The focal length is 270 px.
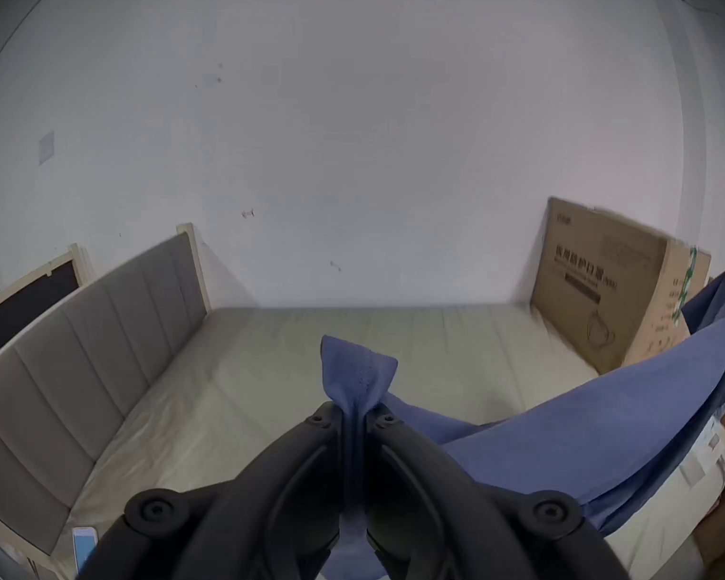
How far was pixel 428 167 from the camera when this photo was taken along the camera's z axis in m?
0.90

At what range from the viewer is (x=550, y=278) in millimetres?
998

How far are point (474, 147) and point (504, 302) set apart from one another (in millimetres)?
688

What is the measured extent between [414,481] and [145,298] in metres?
0.89

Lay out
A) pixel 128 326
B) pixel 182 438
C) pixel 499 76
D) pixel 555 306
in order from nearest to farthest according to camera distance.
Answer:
pixel 182 438
pixel 128 326
pixel 499 76
pixel 555 306

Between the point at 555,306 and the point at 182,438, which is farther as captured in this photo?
the point at 555,306

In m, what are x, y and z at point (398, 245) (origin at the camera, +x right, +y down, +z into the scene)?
(0.139, -0.172, 1.027)

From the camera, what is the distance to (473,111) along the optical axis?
0.81 metres

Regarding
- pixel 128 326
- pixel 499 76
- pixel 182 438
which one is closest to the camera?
pixel 182 438

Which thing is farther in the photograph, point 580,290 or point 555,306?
point 555,306

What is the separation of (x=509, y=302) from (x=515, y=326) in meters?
0.22

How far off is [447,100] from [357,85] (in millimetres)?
328

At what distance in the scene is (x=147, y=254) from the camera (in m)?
0.68

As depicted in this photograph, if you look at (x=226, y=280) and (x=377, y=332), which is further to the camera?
(x=226, y=280)

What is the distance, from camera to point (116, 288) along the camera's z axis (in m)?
0.52

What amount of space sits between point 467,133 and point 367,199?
461 mm

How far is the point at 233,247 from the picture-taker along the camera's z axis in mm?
996

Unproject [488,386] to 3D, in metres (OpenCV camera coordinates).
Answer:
(0.353, 0.271, 0.675)

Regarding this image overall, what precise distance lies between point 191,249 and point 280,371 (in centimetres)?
63.0

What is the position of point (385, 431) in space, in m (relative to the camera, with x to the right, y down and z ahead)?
(0.008, 0.048, 0.084)

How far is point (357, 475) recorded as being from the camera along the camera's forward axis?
8.7cm

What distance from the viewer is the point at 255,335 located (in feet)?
2.98

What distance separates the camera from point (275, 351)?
2.706 ft
